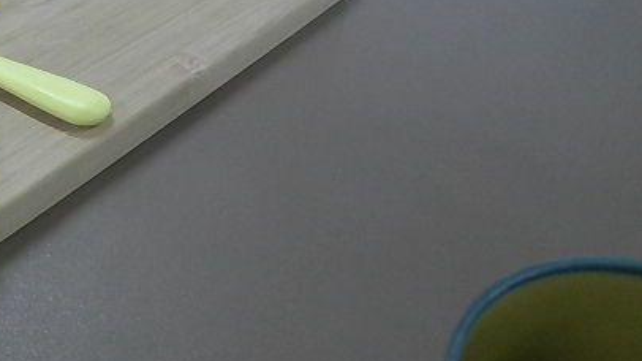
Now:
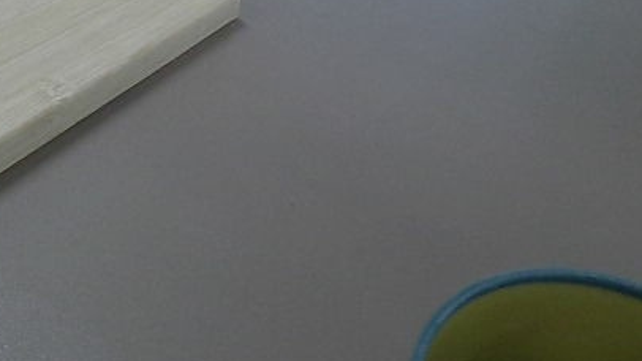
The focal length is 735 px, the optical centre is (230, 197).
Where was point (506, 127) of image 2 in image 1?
[630, 100]
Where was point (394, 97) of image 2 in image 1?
[514, 70]
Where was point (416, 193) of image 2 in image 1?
[545, 165]
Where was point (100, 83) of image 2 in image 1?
[230, 56]
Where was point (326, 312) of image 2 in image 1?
[466, 277]
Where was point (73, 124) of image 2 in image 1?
[205, 96]
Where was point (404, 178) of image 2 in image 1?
[531, 149]
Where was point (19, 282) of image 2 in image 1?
[172, 243]
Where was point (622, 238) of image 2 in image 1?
out of view
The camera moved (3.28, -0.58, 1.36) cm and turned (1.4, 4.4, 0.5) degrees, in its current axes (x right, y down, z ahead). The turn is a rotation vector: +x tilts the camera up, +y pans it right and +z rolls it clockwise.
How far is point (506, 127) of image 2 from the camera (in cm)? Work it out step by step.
In image 1: (630, 100)
Lens distortion: small
With the camera's turn undone = (630, 100) rotated by (-1.4, -4.4, -0.5) degrees = (558, 118)
Shift in x = 558 - 506 = 52 px
Pixels from centre = 558 - 230 = 328 px
Depth = (focal length * move right - pixels from centre * move ahead) / shift = (735 * 3.28 - 328 * 1.36) / 52 = (2410.8 - 446.08) / 52 = 1964.72 / 52 = 37.8 cm
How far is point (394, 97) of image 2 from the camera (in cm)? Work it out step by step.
In image 1: (514, 70)
Lens distortion: small
With the camera's turn undone = (514, 70) rotated by (-1.4, -4.4, -0.5) degrees = (449, 89)
Shift in x = 449 - 394 = 55 px
Pixels from centre = 449 - 230 = 219 px
Depth = (focal length * move right - pixels from centre * move ahead) / shift = (735 * 3.28 - 219 * 1.36) / 55 = (2410.8 - 297.84) / 55 = 2112.96 / 55 = 38.4 cm
